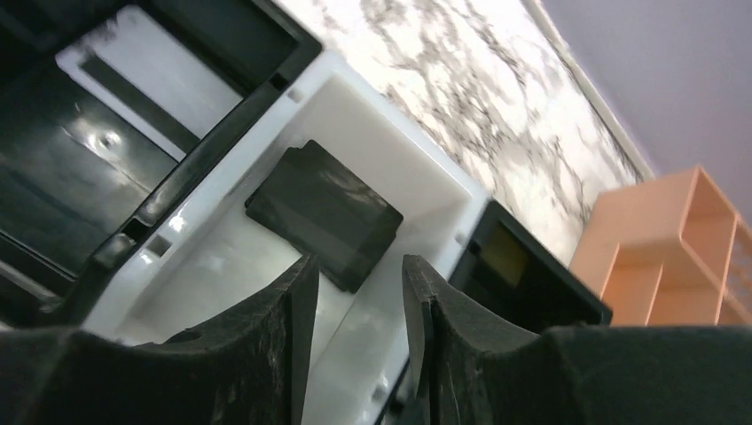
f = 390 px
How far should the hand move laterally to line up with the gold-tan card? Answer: right 0.087 meters
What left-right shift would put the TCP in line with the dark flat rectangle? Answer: left 0.028 meters
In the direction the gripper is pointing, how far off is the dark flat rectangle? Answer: roughly 0.080 meters
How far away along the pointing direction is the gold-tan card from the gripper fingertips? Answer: roughly 0.053 meters
